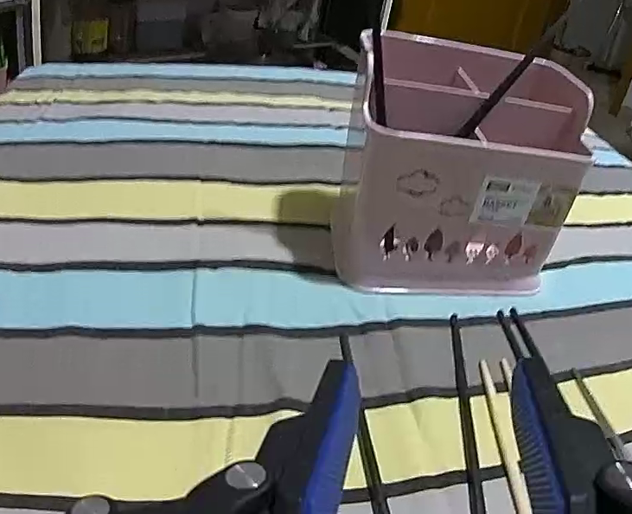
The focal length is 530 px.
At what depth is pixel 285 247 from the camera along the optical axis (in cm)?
35.9

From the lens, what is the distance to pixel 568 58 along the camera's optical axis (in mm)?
3251

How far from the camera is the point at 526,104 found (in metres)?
0.31

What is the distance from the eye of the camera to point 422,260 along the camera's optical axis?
1.079 ft

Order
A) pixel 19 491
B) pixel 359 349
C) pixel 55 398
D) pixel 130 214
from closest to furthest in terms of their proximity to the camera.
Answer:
pixel 19 491
pixel 55 398
pixel 359 349
pixel 130 214

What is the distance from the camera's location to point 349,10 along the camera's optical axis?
1663mm

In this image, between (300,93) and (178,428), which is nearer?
(178,428)

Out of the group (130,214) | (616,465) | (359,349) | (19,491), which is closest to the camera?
(616,465)

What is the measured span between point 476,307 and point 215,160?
0.24 metres

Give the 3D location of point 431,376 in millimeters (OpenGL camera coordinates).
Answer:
(62, -67, -285)

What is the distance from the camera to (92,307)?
0.29 m

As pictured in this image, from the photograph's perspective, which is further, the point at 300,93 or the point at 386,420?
the point at 300,93

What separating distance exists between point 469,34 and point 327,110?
1.53 m

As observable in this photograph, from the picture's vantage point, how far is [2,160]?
0.39 meters

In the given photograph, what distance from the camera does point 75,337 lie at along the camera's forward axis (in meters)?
0.28

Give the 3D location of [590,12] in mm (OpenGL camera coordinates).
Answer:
(1961, 1831, -3257)

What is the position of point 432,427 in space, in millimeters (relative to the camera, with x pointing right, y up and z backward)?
(57, -88, -260)

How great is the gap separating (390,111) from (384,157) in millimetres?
43

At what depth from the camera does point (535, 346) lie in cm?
30.8

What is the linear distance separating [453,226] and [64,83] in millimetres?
480

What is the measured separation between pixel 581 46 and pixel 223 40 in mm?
2972

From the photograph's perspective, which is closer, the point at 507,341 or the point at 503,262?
the point at 507,341

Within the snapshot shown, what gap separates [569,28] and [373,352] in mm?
3778
